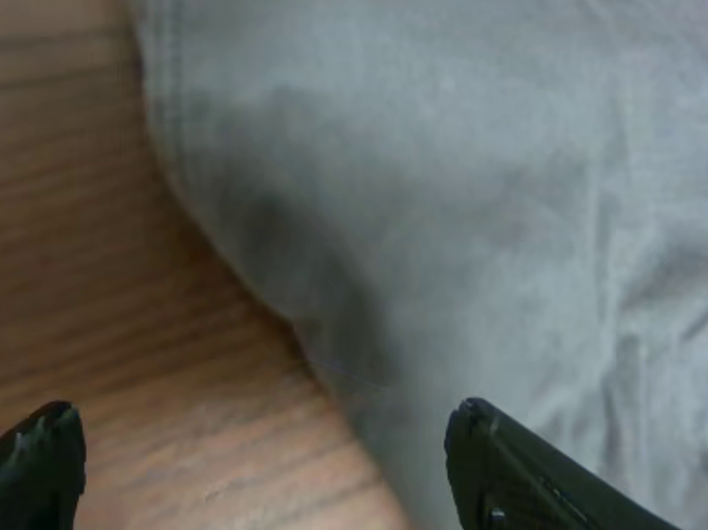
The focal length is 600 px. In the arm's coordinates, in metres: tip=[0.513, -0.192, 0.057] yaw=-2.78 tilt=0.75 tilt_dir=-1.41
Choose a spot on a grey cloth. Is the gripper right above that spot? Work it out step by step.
Grey cloth: pixel (497, 90)
Where the gripper would land: (221, 414)
Error right in the picture: about 0.083 m
Error up in the picture: about 0.097 m
Picture right, in the arm's axes = (cos(yaw), sin(yaw)) = (cos(-2.78), sin(-2.78)) = (-0.935, -0.354)
Picture up, in the arm's axes = (-sin(yaw), cos(yaw)) = (0.354, -0.935)
Move = error right * picture right + error up * picture up = 0.083 * (-0.935, -0.354) + 0.097 * (0.354, -0.935) = (-0.043, -0.120) m
Goal = tip + move = (0.513, -0.192) + (-0.043, -0.120) = (0.470, -0.312) m
Distance to move = sqrt((-0.043)^2 + (-0.120)^2) = 0.127 m
Lined up (within 0.02 m)? 0.127 >= 0.02, so no
